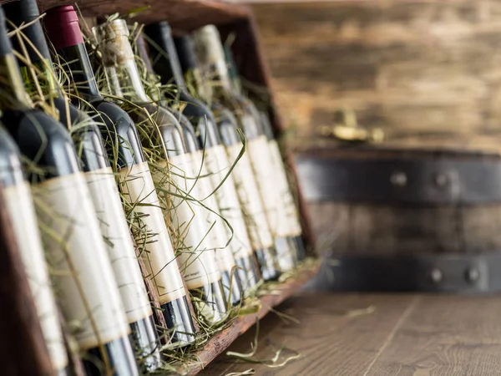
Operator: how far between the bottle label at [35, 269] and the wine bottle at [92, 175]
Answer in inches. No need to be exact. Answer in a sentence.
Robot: In the real scene, the bottle label at [35, 269] and the wine bottle at [92, 175] are separated by 4 inches, point to point.
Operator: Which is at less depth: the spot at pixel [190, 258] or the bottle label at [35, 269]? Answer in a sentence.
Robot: Of the spot at pixel [190, 258] and the bottle label at [35, 269], the one in front from the camera's view is the bottle label at [35, 269].
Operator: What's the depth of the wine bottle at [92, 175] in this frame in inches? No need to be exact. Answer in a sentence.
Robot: From where the picture was taken, the wine bottle at [92, 175] is about 32 inches away.
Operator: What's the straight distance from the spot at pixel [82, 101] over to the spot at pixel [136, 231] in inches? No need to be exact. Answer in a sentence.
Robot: The distance from the spot at pixel [82, 101] to the spot at pixel [136, 231] is 4 inches.
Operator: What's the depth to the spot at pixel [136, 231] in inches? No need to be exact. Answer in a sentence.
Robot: The distance between the camera and the spot at pixel [136, 231] comes out to 35 inches.
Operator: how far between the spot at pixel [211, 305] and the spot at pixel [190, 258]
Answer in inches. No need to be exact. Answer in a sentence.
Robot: The spot at pixel [211, 305] and the spot at pixel [190, 258] sit about 2 inches from each other.
